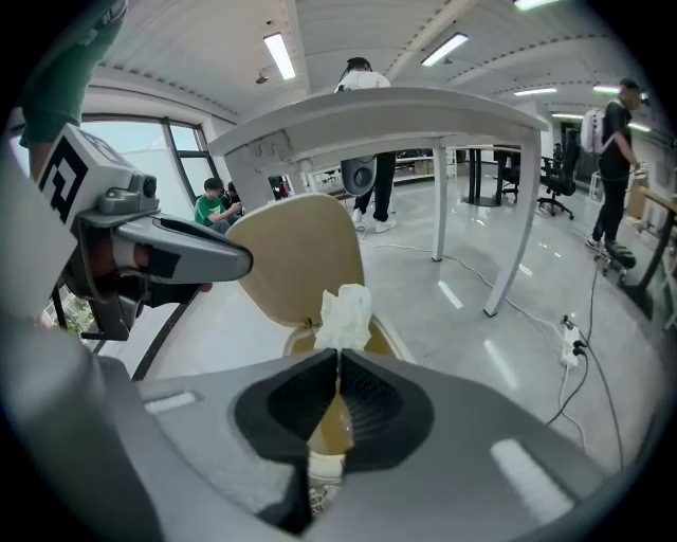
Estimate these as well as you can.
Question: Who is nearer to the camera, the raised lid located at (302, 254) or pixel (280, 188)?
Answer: The raised lid located at (302, 254).

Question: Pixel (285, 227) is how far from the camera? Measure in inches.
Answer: 7.3 in.

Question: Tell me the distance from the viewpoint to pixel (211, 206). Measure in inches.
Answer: 69.4 in.

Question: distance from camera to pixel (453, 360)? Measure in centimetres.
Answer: 50.2 cm.

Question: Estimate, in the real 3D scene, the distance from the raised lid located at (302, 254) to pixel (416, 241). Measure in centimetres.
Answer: 127.9 cm.

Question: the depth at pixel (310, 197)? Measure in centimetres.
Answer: 17.2 cm.

